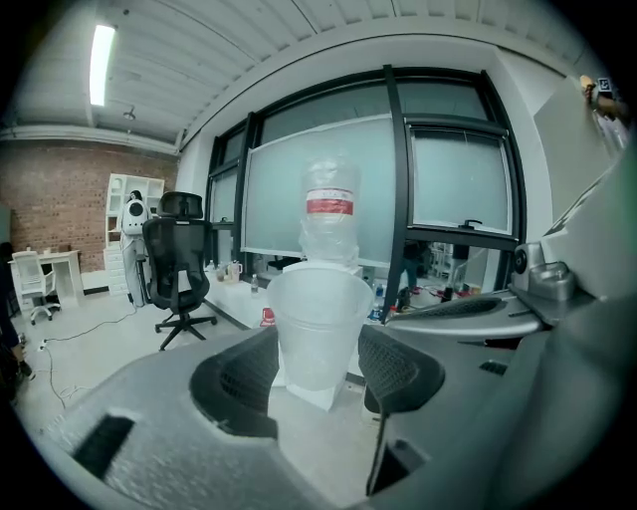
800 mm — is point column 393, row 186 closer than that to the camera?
No.
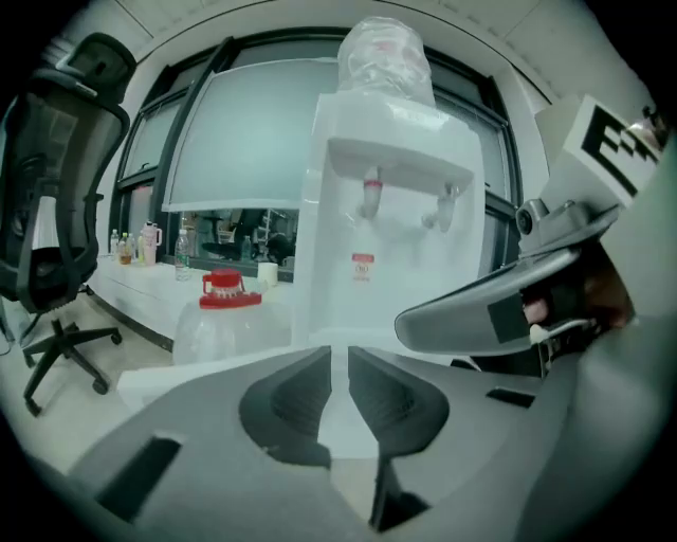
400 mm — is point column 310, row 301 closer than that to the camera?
Yes.
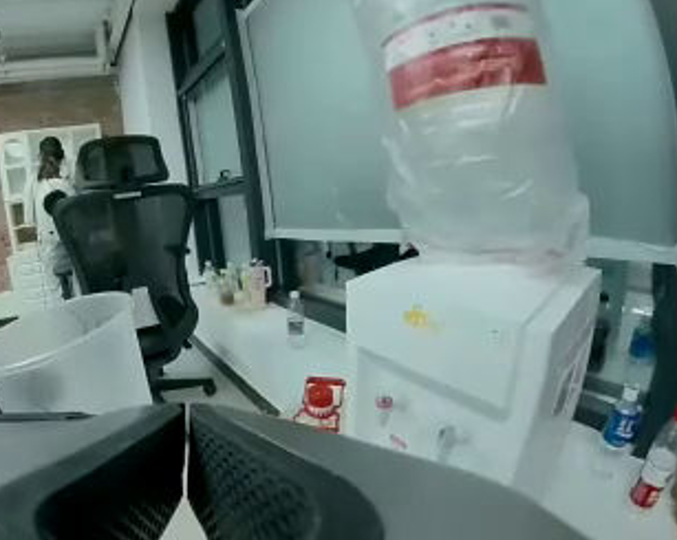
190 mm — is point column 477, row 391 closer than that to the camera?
No.
